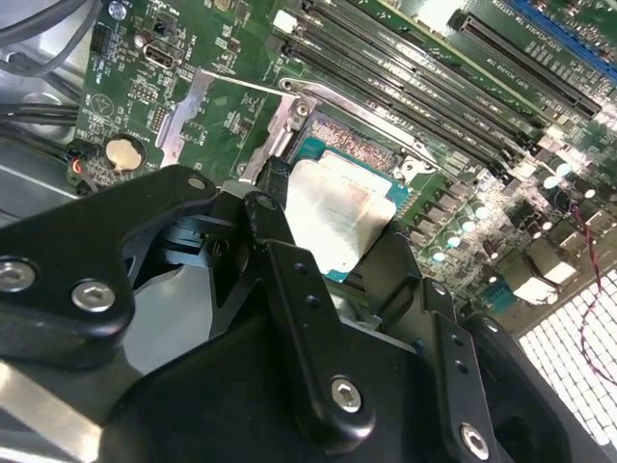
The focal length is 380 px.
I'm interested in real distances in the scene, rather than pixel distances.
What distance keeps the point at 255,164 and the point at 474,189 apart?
0.133 m

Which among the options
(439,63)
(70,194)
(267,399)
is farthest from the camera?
(70,194)

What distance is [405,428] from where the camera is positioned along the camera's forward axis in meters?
0.070

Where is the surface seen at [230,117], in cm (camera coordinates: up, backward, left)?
(6.2, -21.1, 4.2)

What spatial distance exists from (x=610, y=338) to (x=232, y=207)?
22.0 centimetres

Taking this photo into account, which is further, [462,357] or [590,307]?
[590,307]

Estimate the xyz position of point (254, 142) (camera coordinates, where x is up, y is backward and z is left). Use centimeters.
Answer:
(5.0, -21.9, 2.9)

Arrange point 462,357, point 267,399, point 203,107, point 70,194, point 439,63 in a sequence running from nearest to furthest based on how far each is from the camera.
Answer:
point 267,399
point 462,357
point 439,63
point 203,107
point 70,194

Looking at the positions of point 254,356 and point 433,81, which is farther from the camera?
point 433,81

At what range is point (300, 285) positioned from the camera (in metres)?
0.081

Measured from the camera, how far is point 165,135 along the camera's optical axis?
16.6 centimetres

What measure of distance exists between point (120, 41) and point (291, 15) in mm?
90

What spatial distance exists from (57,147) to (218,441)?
250 mm

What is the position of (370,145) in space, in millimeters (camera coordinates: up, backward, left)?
(48, -215, -36)

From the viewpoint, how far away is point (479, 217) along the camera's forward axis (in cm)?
23.7

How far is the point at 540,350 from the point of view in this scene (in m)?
0.240

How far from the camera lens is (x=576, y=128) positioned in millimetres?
209

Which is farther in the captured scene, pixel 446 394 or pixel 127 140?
pixel 127 140

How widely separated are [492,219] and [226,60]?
18.6 cm

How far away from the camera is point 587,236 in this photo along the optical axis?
8.37 inches

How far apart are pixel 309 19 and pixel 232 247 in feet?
0.416

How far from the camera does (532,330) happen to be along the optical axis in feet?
0.828

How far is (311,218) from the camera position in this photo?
14.4 cm
